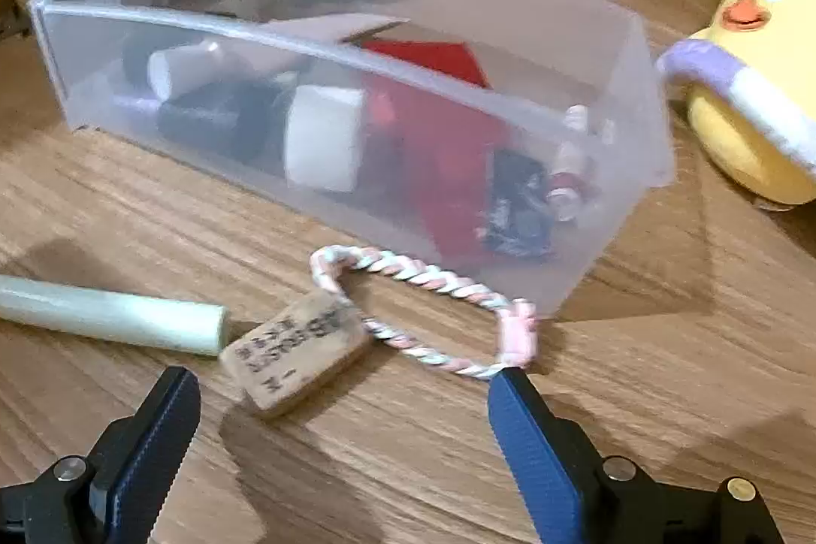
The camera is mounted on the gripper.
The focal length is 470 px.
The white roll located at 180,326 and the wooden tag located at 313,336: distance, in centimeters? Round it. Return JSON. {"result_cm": 4}
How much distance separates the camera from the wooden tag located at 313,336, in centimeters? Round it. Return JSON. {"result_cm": 13}
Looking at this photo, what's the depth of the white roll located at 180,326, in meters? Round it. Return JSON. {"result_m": 0.13}
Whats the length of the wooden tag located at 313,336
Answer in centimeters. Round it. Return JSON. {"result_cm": 4}
